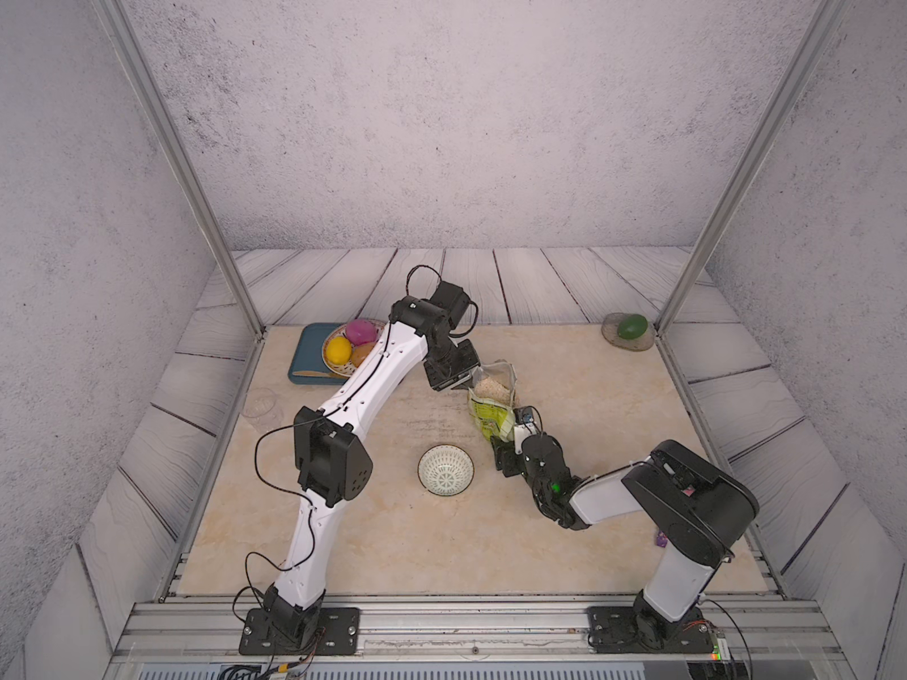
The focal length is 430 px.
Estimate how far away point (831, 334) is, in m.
0.739
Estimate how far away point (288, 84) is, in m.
0.806
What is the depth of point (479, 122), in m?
0.863
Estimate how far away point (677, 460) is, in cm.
53.4
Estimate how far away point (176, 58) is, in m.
0.771
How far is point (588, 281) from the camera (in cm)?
116.0
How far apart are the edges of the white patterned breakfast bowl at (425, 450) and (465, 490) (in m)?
0.120
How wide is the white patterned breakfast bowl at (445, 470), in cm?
11.8
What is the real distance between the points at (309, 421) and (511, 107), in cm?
71.3
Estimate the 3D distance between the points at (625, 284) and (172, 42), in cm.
112.2
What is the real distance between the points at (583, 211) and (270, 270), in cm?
80.2
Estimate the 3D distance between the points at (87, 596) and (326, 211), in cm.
84.4
